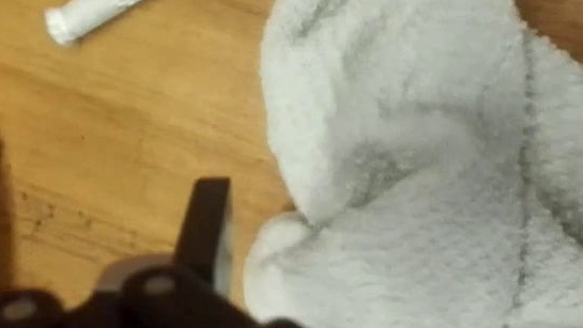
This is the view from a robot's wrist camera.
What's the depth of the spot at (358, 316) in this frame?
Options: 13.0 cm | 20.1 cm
20.1 cm
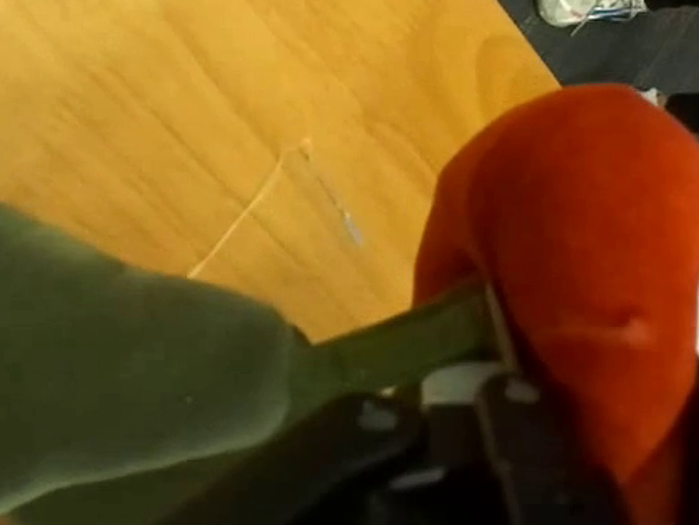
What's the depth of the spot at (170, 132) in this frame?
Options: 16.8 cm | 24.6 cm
24.6 cm
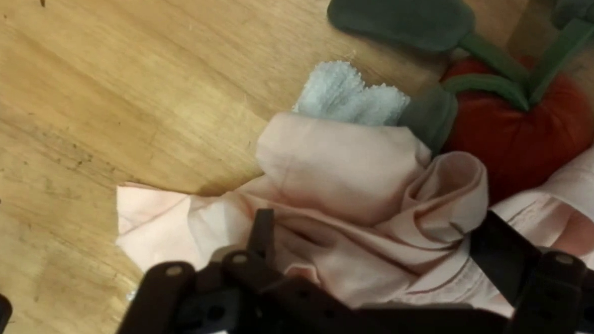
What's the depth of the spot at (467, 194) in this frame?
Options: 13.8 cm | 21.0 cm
13.8 cm
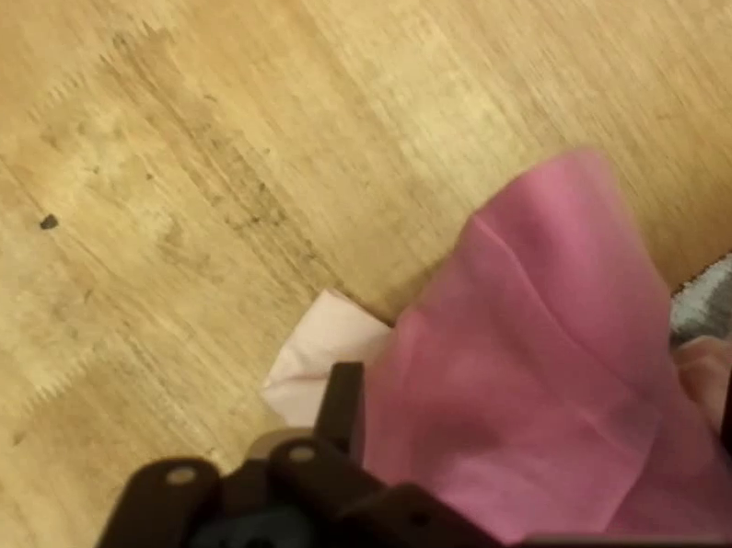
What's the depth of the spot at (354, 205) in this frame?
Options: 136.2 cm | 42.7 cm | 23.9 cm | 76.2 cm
23.9 cm
